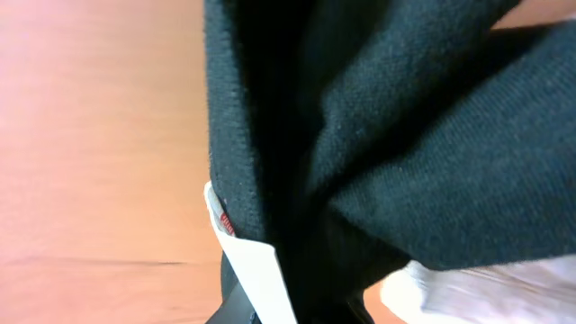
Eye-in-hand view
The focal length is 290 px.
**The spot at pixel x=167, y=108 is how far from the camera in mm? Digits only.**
212

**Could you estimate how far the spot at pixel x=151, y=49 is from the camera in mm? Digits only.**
184

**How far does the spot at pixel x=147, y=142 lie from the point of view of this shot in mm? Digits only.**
224

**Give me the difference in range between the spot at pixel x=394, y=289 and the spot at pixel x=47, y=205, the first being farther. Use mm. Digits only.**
53

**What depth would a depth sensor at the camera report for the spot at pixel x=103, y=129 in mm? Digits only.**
206

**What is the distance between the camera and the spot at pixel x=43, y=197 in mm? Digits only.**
223

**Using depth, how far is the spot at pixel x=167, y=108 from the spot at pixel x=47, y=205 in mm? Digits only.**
127

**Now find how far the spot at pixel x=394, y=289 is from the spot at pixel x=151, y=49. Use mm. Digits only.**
291

